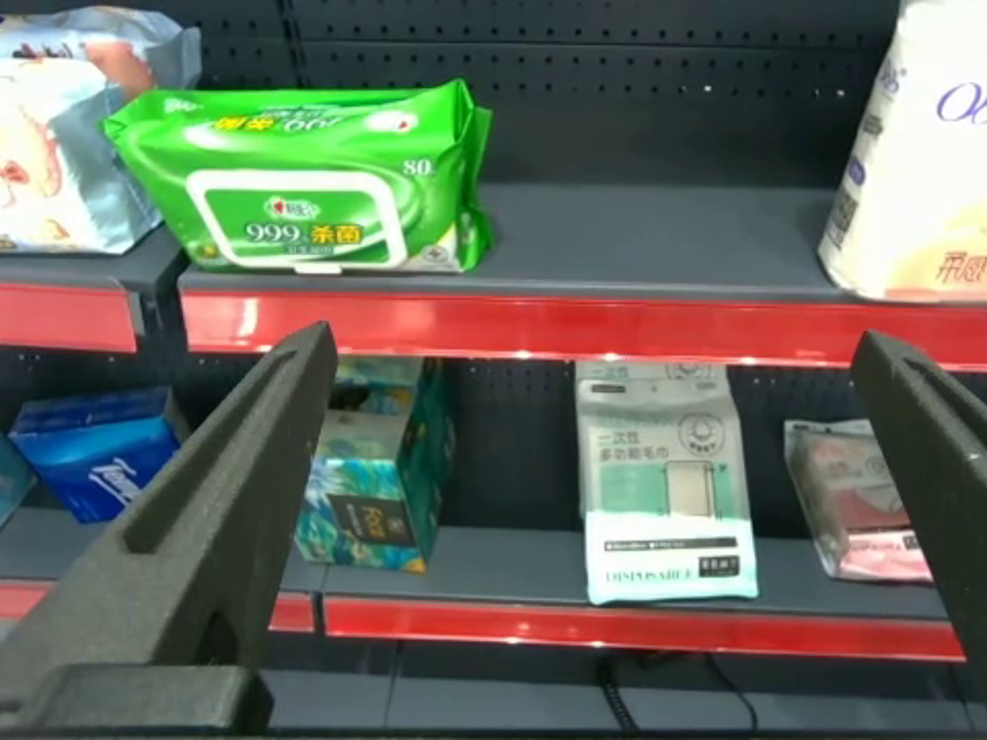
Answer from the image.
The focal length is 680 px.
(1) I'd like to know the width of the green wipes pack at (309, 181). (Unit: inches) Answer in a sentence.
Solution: I'd say 4.1 inches.
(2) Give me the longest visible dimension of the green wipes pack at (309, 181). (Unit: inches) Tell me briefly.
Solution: around 7.1 inches
